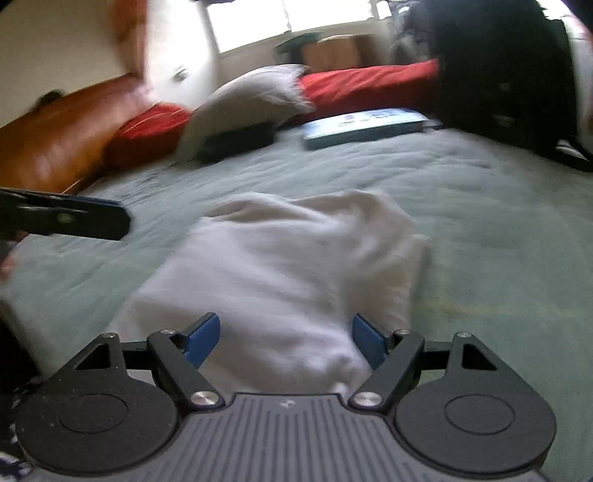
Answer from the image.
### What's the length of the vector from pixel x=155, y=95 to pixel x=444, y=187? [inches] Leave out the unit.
84.6

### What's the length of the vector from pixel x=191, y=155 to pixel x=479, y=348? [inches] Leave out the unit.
32.9

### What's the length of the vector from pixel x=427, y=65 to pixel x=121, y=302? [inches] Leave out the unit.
37.9

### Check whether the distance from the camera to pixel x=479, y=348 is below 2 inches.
no

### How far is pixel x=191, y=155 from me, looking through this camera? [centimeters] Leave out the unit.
75.7

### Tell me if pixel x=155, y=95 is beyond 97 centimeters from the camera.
yes

